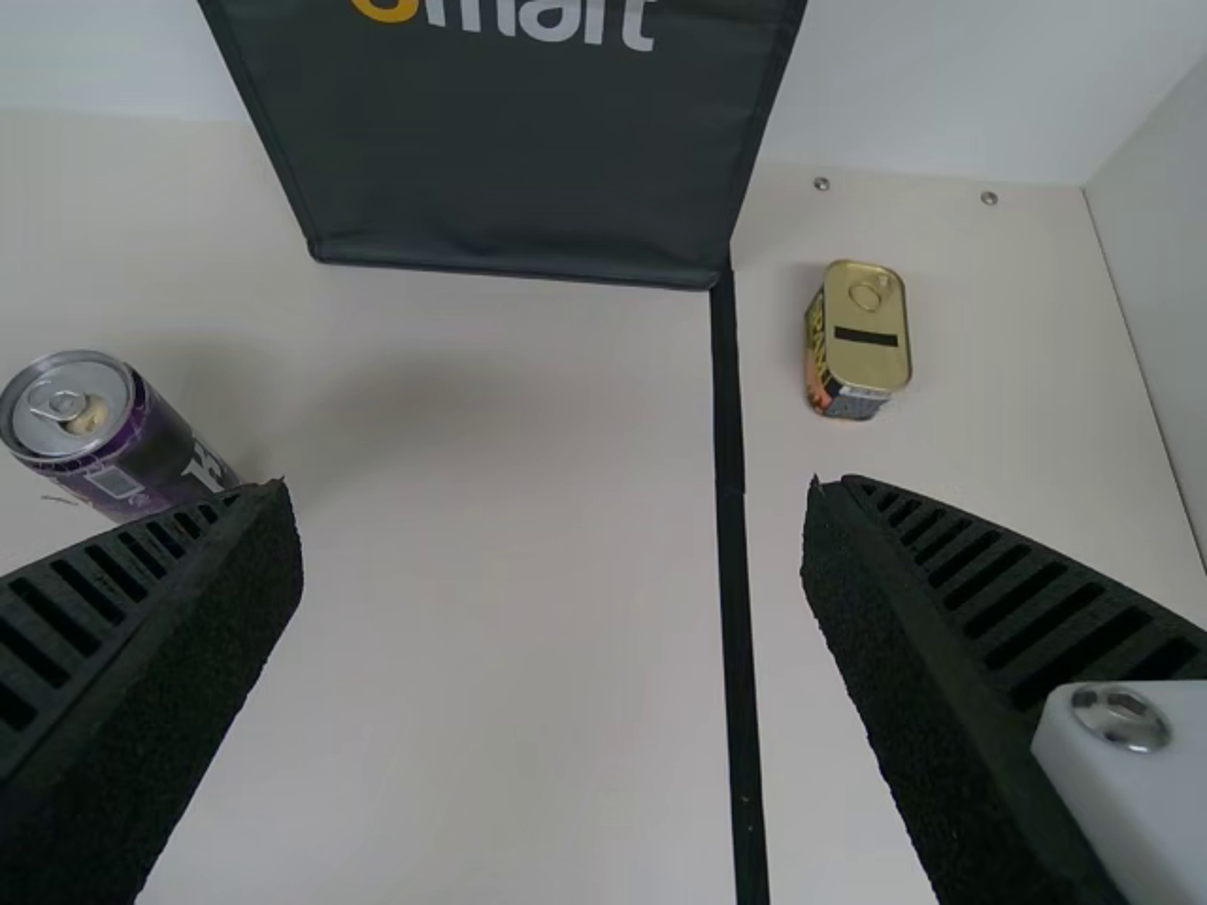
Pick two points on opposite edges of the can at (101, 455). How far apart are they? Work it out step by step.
Actual size ≈ 5.3 cm
Edges: (68, 489), (161, 396)
Size in pixels = √((161 - 68)² + (489 - 396)²) = 132 px
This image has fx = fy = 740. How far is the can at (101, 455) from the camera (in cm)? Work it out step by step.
Distance from the camera = focal length · actual size / size in pixels = 740 · 5.3 / 132 = 29.7 cm
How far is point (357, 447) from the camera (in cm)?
46.9
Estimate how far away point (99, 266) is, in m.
0.514
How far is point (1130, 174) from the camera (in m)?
0.569
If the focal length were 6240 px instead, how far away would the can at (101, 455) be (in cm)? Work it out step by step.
Distance from the camera = focal length · actual size / size in pixels = 6240 · 5.3 / 132 = 250.5 cm
